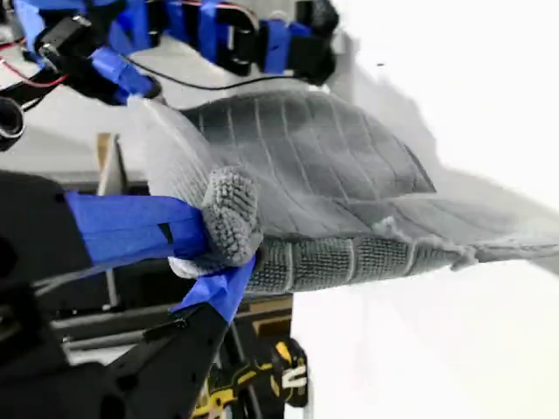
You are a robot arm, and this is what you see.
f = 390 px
### What is the true 3D distance from the spot at (413, 28) to the spot at (512, 43)?
[A] 227 mm
[B] 427 mm
[C] 65 mm
[D] 121 mm
D

### From the spot at (537, 154), how far is the spot at (473, 106)?
[A] 13 mm
[B] 29 mm
[C] 6 mm
[D] 64 mm
D

### Estimate the distance between the camera and the spot at (512, 43).
[A] 500 mm
[B] 267 mm
[C] 142 mm
B

